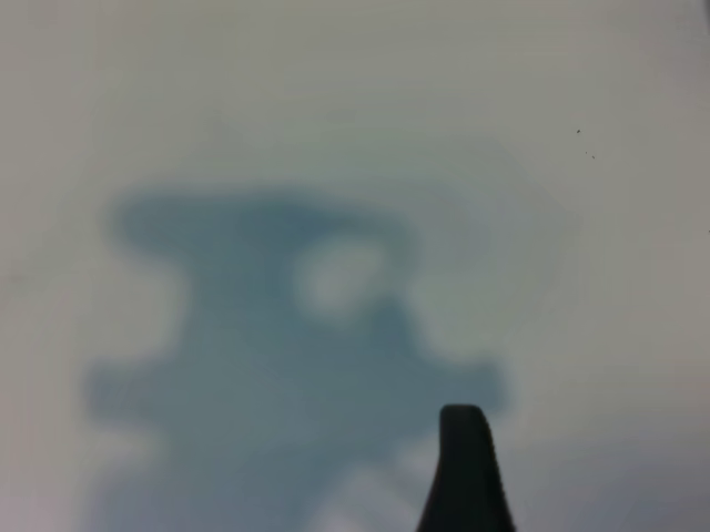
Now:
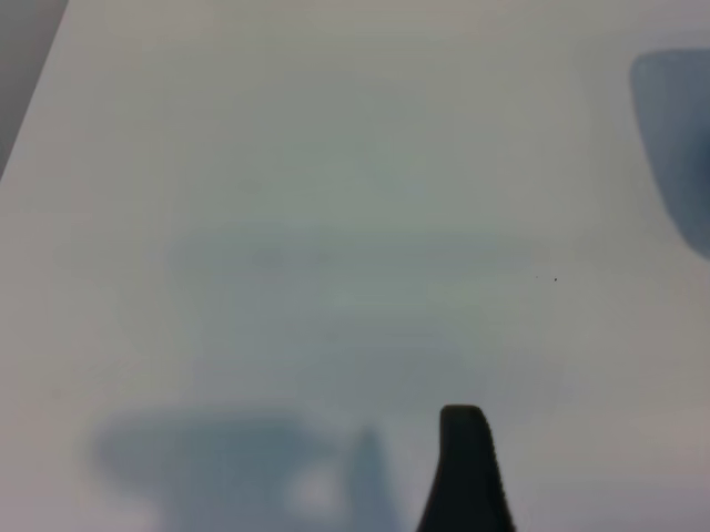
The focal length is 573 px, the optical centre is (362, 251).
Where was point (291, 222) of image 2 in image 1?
[271, 115]
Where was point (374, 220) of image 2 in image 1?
[372, 109]
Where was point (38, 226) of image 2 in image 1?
out of view
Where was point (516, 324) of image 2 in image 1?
[539, 238]
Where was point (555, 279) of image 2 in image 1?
[588, 181]
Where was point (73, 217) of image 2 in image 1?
[9, 115]
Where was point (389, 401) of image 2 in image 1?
[392, 332]
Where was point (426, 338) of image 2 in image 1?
[434, 258]
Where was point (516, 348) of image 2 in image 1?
[537, 267]
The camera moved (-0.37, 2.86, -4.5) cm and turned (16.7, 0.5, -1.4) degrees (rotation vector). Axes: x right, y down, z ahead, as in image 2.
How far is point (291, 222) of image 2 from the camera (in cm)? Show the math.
Same point in image 1: (271, 115)
Lens distortion: small
Corrected for the turn = (271, 115) rotated by (-16.7, -0.5, 1.4) degrees = (270, 282)
Shift in y = 282 - 222 = 60 px
Pixels from centre = 282 - 251 = 31 px
Depth = (focal length × move down - pixels from centre × move ahead) / shift = (573 × 2.86 - 31 × (-4.5)) / 60 = (1638.78 - (-139.5)) / 60 = 1778.28 / 60 = 29.6 cm
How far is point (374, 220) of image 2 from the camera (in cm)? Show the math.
Same point in image 1: (372, 109)
Lens distortion: small
Corrected for the turn = (372, 109) rotated by (-16.7, -0.5, 1.4) degrees = (368, 279)
Shift in y = 279 - 220 = 59 px
Pixels from centre = 279 - 251 = 28 px
Depth = (focal length × move down - pixels from centre × move ahead) / shift = (573 × 2.86 - 28 × (-4.5)) / 59 = (1638.78 - (-126)) / 59 = 1764.78 / 59 = 29.9 cm
